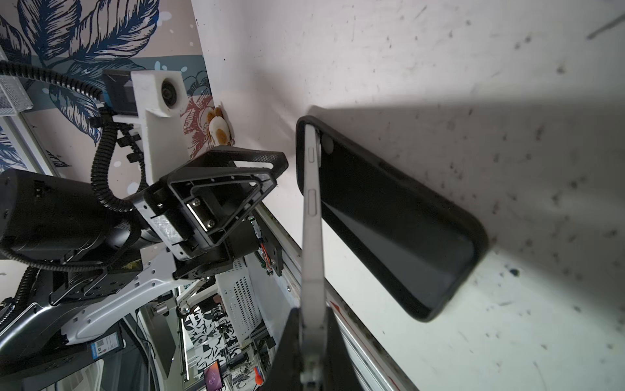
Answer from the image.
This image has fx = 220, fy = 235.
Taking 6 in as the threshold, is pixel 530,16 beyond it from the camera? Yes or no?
no

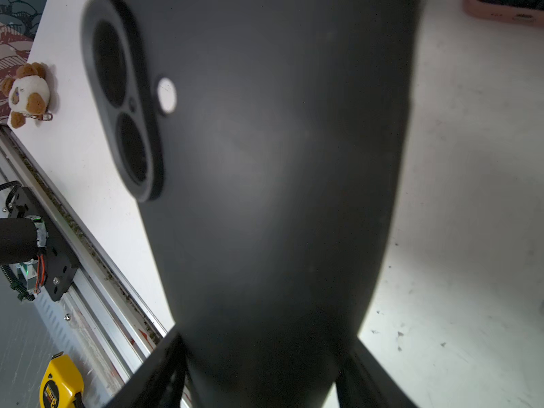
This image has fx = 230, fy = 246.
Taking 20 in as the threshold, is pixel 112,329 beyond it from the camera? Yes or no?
no

